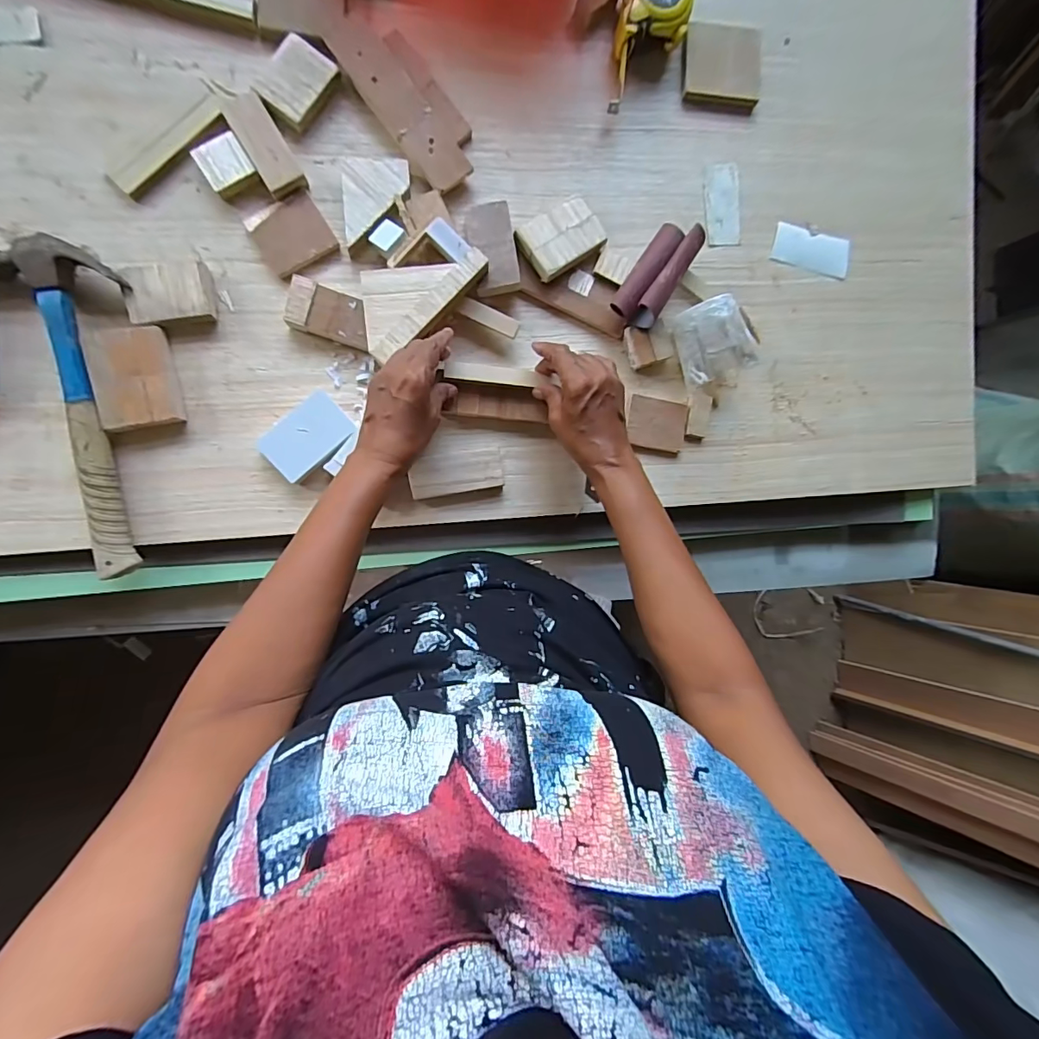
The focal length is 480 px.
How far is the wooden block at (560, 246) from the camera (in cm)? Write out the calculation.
Edge pixels: (526, 259), (596, 216)
Physical span ≈ 8.0 cm
Apparent span = sqrt((596 - 526)^2 + (259 - 216)^2) = 82 px
Depth = focal length * physical span / apparent span = 480 * 8.0 / 82 = 46.8 cm
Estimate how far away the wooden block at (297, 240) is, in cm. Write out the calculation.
Edge pixels: (260, 257), (325, 220)
Physical span ≈ 6.9 cm
Apparent span = sqrt((325 - 260)^2 + (257 - 220)^2) = 75 px
Depth = focal length * physical span / apparent span = 480 * 6.9 / 75 = 44.2 cm
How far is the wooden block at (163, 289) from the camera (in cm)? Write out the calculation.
Edge pixels: (124, 295), (217, 295)
Physical span ≈ 8.2 cm
Apparent span = 217 - 124 = 93 px
Depth = focal length * physical span / apparent span = 480 * 8.2 / 93 = 42.3 cm
